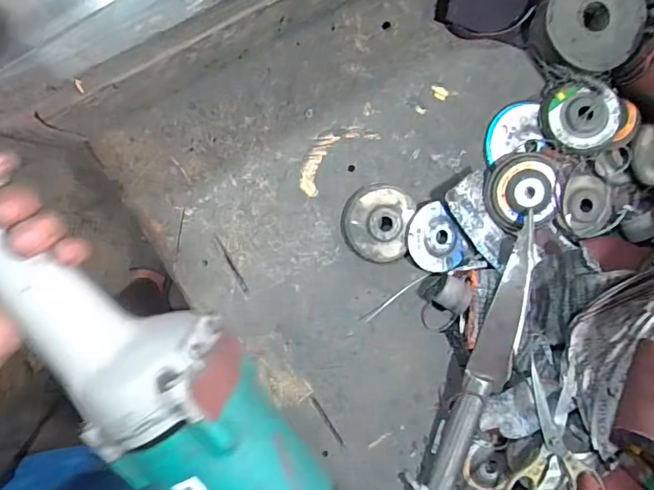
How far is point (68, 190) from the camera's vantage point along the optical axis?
0.479 m

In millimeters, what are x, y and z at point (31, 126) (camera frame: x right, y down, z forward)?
(-217, -87, 362)

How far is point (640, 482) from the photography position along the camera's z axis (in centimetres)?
54.3

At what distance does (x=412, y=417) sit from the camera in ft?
1.837

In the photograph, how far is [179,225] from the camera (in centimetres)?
50.5

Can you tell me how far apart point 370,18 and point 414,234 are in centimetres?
23.0

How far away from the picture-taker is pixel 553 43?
0.500 meters

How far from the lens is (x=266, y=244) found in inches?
20.46

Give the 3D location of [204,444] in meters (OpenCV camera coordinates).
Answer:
(-0.069, 0.112, 0.277)

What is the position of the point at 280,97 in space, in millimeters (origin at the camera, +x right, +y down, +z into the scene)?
(-48, -152, 506)

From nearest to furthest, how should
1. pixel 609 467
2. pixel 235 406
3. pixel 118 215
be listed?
pixel 235 406 → pixel 118 215 → pixel 609 467

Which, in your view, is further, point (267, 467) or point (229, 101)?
point (229, 101)

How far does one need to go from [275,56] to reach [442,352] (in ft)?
1.207

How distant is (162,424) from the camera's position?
0.270 metres

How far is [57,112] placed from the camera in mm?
359

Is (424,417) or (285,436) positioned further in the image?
(424,417)

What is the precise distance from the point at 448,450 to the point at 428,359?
10.0 cm

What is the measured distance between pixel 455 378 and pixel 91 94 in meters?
0.452

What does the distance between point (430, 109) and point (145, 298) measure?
1.179 feet

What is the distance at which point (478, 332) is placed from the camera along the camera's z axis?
21.04 inches

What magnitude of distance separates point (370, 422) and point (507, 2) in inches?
18.84

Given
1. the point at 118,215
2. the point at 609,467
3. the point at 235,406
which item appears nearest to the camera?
the point at 235,406

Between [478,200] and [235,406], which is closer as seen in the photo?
[235,406]
